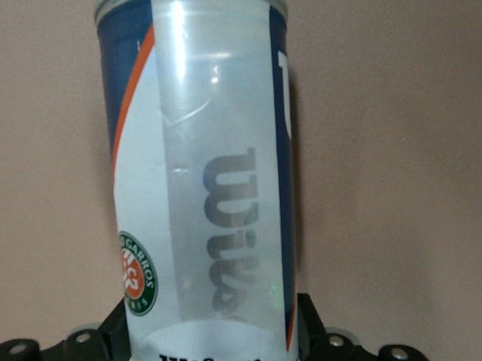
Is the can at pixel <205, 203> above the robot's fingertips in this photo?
yes

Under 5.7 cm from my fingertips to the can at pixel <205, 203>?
no

